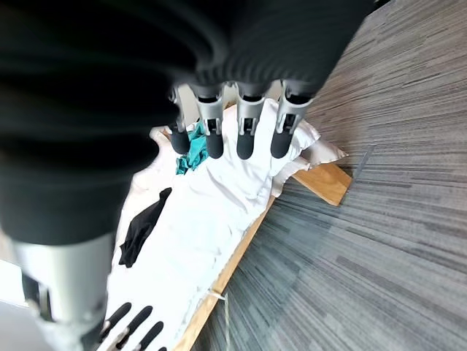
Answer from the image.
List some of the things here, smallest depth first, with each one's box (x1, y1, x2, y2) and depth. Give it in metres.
black cloth: [119, 188, 171, 268], 0.815 m
wooden bed frame: [173, 164, 352, 351], 0.888 m

